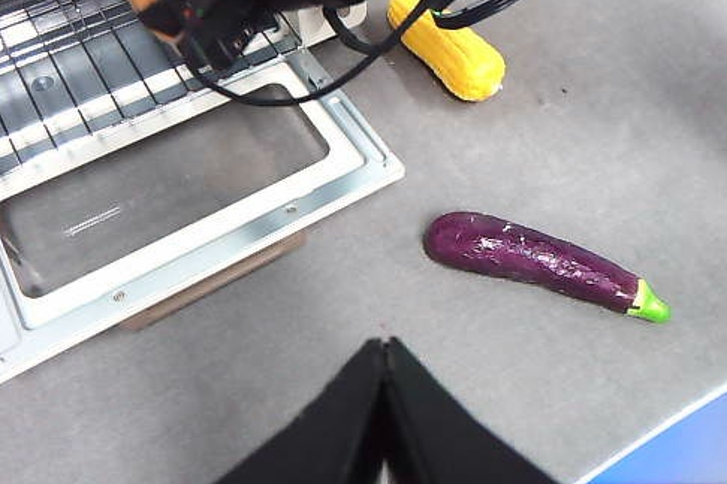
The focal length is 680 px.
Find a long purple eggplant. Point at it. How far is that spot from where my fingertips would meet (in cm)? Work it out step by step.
Where the fingertips would meet: at (387, 386), depth ≈ 12.3 cm
Long purple eggplant: at (492, 245), depth ≈ 46.3 cm
Forward = object depth - fingertip depth = 46.3 - 12.3 = 34.0 cm
Right of the fingertips ≈ 7.5 cm
Down from the fingertips ≈ -1.4 cm
Distance = √(forward² + right² + down²) = √(34.0² + 7.5² + (-1.4)²) = 34.8 cm
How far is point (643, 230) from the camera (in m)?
0.508
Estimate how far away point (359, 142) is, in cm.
48.8
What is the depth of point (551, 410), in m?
0.440
